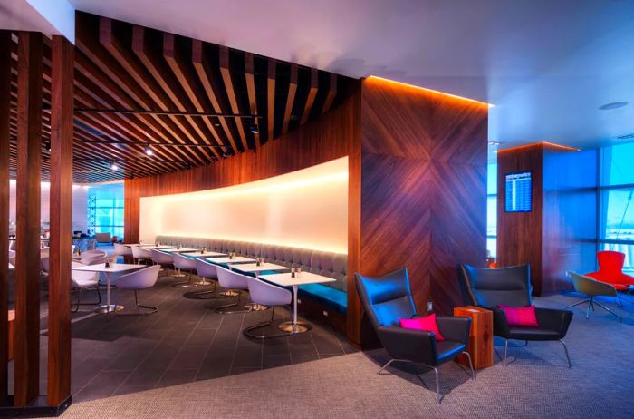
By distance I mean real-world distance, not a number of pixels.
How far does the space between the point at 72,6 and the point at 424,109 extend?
415cm

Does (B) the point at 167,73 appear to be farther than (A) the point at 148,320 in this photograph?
No

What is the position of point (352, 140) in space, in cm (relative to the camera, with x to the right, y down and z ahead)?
(48, -92, 477)

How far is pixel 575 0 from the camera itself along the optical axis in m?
2.91

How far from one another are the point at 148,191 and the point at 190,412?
11.9 m

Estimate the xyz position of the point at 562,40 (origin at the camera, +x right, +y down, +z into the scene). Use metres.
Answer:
(2.45, -1.68, 3.55)

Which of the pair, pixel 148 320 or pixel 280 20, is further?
pixel 148 320

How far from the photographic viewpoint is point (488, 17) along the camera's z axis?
126 inches

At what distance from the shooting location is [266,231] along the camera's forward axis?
8938 mm

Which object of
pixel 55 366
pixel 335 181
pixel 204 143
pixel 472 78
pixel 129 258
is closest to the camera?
pixel 55 366

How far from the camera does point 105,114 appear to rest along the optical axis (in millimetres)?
5777

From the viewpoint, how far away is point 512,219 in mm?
8617

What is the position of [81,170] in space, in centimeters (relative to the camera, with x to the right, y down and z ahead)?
(-804, -131, 1216)

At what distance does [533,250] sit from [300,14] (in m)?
7.60

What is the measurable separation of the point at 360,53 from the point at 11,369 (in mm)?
5015

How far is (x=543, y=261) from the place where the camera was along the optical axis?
802 cm

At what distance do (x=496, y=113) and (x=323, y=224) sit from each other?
3593mm

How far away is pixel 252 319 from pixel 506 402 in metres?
3.73

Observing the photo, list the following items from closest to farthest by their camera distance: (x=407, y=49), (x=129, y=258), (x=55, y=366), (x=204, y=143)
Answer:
(x=55, y=366) < (x=407, y=49) < (x=204, y=143) < (x=129, y=258)

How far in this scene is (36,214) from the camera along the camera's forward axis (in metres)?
3.07

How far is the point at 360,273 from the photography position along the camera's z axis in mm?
4469

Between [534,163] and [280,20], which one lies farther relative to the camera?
[534,163]

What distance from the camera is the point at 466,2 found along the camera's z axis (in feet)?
9.80
